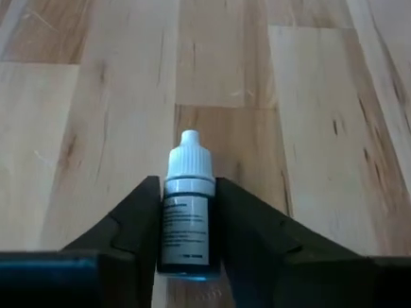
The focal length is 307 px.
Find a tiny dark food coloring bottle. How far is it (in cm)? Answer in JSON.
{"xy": [184, 228], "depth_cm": 8.9}
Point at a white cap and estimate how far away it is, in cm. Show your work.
Position in the image: (189, 161)
Edges: (169, 161), (211, 163)
Apparent size = √((211 − 169)² + (163 − 161)²) = 42 px
Physical size ≈ 1.4 cm
Depth = focal length × physical size ÷ apparent size = 307 × 1.4 ÷ 42 = 10.2 cm
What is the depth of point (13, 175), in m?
0.12
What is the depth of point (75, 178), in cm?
11.4
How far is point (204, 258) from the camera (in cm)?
8.6
